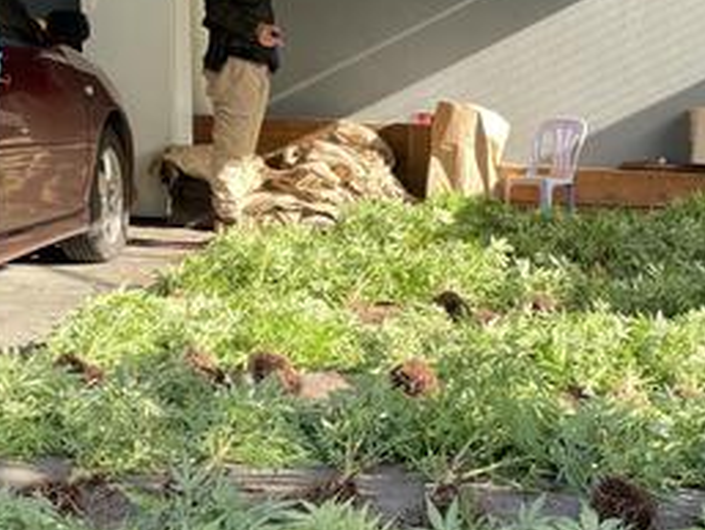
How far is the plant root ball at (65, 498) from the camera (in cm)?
366.1
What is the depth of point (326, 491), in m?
3.672
